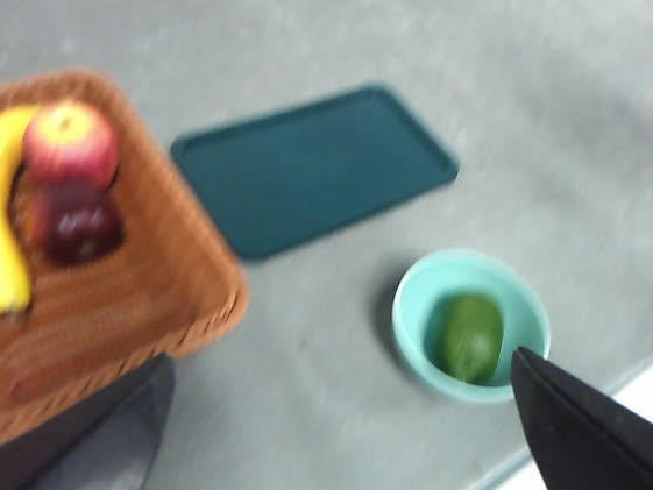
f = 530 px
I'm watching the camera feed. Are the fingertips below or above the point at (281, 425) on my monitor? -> The fingertips appear above the point at (281, 425) in the camera image.
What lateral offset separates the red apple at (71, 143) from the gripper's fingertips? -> 20.7 cm left, more or less.
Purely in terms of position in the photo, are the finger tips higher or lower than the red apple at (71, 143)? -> The finger tips are lower in the photo.
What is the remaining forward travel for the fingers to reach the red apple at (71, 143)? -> Around 29.4 cm to go.
